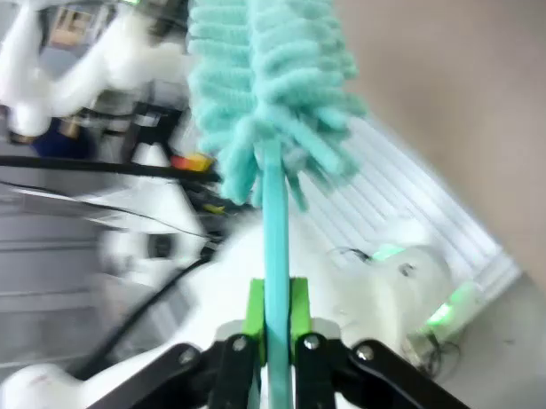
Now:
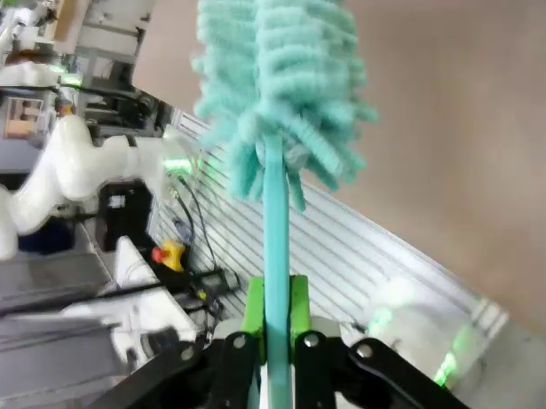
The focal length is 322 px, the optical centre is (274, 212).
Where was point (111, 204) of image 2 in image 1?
[143, 123]
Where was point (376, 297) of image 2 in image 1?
[386, 232]
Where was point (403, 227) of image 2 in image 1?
[428, 153]
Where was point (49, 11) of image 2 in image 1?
out of view
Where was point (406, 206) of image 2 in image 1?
[434, 134]
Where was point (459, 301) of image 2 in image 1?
[464, 252]
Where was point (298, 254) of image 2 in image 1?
hidden
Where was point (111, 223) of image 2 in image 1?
[137, 141]
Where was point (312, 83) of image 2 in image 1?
moved
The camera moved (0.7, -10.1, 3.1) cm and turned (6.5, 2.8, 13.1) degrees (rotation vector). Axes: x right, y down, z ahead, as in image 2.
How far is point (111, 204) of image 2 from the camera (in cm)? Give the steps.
Match in image 1: (143, 123)
Lens distortion: too large to triangulate
Estimated depth ≈ 206.0 cm
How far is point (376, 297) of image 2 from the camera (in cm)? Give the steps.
Match in image 1: (386, 232)
Lens distortion: too large to triangulate
Estimated depth ≈ 57.0 cm
